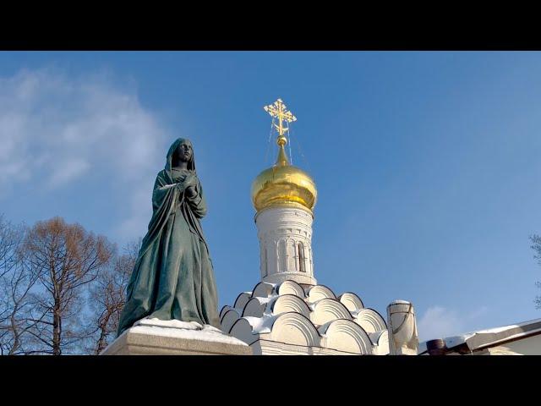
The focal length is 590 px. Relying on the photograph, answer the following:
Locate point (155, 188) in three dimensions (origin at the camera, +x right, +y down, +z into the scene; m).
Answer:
(-0.98, -0.13, 5.02)

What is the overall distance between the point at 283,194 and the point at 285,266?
2.86m

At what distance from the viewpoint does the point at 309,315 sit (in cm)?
1978

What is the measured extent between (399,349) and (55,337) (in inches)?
448

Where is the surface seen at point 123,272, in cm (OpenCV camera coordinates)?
(-456, 217, 1831)

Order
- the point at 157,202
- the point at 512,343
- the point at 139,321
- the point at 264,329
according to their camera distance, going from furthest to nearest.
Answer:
the point at 264,329 > the point at 512,343 > the point at 157,202 > the point at 139,321

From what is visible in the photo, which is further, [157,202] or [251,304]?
[251,304]

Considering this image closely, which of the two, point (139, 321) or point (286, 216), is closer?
point (139, 321)

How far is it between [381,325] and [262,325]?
19.2 ft

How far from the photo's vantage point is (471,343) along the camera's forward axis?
8016 millimetres

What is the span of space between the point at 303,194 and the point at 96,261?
339 inches

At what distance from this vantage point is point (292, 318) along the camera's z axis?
60.3 ft

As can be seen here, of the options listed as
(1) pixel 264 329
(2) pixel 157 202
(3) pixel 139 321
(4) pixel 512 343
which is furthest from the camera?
(1) pixel 264 329

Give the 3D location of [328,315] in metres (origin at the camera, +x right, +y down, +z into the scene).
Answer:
(2.03, 3.95, 20.62)

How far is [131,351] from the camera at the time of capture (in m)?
3.88

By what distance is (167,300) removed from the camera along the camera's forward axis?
4.36 m

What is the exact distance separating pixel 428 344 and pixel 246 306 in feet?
42.8

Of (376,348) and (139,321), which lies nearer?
(139,321)

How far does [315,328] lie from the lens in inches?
733

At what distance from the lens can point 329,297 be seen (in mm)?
21391

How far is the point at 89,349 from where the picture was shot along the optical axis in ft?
53.9

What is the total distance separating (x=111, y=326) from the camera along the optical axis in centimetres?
1733

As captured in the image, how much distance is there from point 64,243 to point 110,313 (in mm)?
2793
